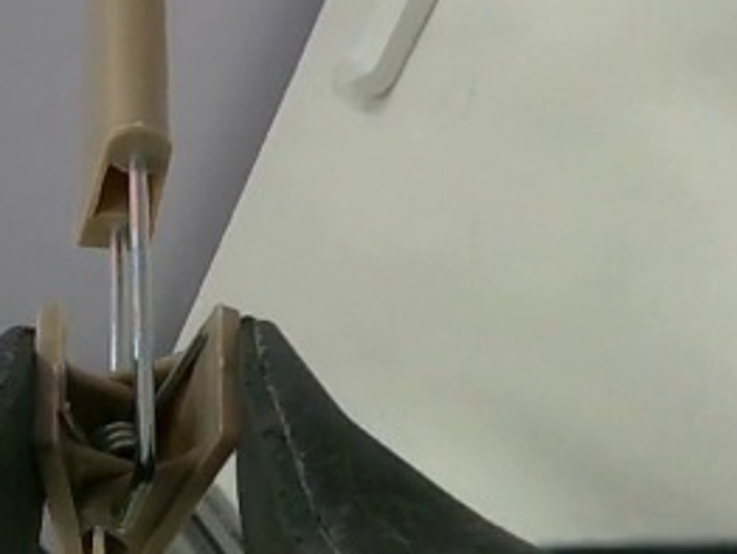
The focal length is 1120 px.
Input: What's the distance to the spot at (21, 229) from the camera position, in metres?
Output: 0.774
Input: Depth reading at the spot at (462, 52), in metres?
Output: 0.650
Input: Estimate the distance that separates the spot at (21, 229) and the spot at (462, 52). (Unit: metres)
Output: 0.341
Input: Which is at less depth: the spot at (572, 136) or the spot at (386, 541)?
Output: spot at (386, 541)
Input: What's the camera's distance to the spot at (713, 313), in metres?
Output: 0.464
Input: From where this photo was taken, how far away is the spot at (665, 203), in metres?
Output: 0.500
